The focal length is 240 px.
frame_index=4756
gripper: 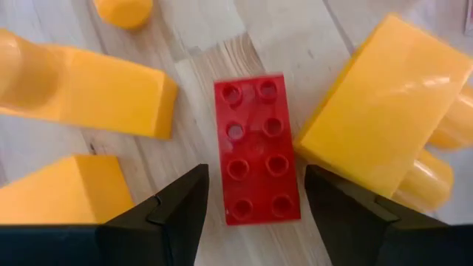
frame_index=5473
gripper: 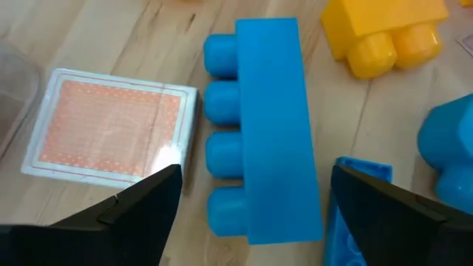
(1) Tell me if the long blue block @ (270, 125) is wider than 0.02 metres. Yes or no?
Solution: yes
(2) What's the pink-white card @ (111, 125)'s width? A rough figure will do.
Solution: around 0.07 metres
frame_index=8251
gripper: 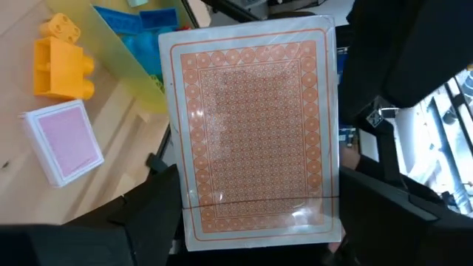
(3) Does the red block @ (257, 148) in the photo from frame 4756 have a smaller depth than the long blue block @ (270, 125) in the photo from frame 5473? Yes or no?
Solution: yes
